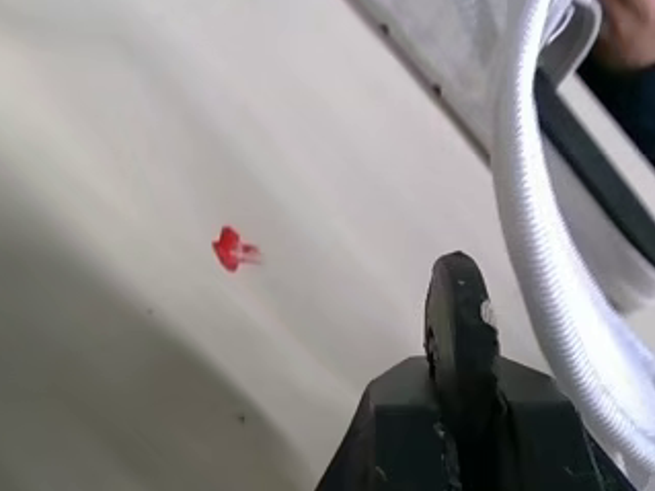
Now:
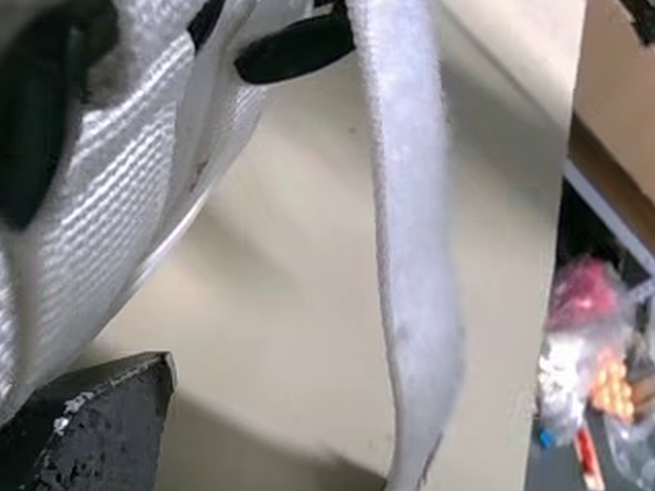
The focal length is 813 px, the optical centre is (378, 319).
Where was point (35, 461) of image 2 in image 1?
on the gripper
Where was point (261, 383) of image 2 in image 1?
out of view
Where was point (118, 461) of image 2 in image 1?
on the gripper
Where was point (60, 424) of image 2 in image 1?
on the gripper
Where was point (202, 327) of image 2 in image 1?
out of view
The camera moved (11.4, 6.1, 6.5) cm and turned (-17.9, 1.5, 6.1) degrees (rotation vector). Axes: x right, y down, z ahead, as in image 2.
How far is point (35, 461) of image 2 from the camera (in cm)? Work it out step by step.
Same point in image 1: it moves with the camera, so can't triangulate
Depth ~ 6.6 cm
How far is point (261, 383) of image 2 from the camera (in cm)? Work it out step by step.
Same point in image 1: out of view, so can't triangulate
Depth ~ 14.4 cm
